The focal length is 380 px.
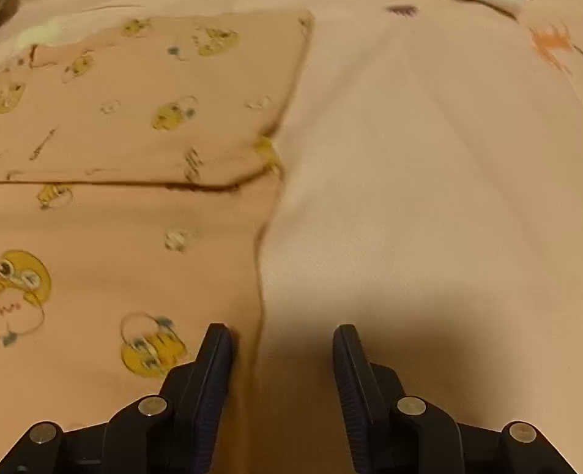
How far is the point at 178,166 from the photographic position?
5.97 inches

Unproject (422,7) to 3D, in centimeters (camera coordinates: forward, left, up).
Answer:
(21.7, -9.2, 16.1)

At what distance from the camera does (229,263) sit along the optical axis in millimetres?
127

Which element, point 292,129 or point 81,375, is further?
point 292,129

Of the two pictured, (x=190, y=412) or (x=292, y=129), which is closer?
(x=190, y=412)

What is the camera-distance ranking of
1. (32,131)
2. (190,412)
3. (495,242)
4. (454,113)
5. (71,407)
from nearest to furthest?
(190,412) < (71,407) < (495,242) < (454,113) < (32,131)

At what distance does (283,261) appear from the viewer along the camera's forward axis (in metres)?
0.128

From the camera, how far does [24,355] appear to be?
11.3 centimetres

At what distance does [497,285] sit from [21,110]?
0.970ft

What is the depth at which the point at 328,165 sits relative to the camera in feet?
0.487

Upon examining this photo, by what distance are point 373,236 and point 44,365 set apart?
0.129 metres

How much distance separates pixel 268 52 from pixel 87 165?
116 millimetres

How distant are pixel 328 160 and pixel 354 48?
8.9 centimetres

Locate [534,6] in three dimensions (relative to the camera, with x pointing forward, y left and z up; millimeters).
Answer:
(218, -199, 189)

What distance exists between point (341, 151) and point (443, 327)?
0.081 meters

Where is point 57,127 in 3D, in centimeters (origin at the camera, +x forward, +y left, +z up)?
(18.5, 13.8, 6.5)

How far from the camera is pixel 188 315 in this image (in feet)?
0.386

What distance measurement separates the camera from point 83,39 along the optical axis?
9.69 inches

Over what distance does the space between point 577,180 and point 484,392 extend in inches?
4.34

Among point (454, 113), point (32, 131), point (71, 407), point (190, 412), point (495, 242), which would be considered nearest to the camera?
point (190, 412)

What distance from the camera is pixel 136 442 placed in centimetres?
6.3

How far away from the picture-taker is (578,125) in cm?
15.5

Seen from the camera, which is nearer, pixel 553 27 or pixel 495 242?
pixel 495 242
